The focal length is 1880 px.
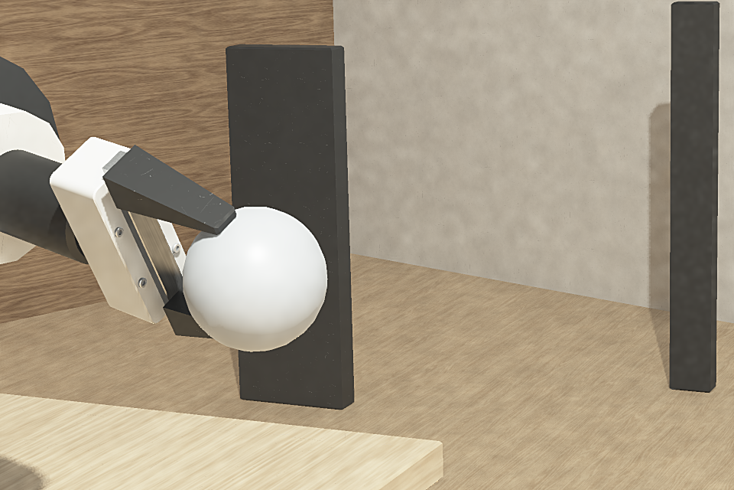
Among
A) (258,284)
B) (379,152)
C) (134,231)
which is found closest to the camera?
(258,284)

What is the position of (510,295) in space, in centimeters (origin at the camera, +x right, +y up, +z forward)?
(35.4, -12.6, 463.1)

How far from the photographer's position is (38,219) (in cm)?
92.0

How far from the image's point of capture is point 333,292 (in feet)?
11.929

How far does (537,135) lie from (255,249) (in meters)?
3.843

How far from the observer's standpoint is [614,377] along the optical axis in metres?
3.861

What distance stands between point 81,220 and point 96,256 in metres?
0.025

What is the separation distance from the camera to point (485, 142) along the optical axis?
4769 mm

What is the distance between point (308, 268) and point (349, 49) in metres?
4.273

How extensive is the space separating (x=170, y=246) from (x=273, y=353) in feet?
9.213

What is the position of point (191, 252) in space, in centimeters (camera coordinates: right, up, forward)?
(-8.0, -0.3, 85.2)

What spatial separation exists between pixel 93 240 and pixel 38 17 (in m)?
3.655

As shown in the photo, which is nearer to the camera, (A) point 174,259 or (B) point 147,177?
(B) point 147,177

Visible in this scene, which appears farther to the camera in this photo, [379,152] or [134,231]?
[379,152]

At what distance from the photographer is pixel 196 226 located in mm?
846

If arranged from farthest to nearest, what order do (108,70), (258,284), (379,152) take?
(379,152), (108,70), (258,284)

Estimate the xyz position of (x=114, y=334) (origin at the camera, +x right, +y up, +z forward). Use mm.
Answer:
(-586, -207, 4352)

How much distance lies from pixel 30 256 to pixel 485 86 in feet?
3.962

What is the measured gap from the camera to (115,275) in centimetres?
91.3

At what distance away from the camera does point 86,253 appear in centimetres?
91.6

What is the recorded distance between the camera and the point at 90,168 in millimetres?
883

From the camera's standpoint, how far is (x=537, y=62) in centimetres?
460.3
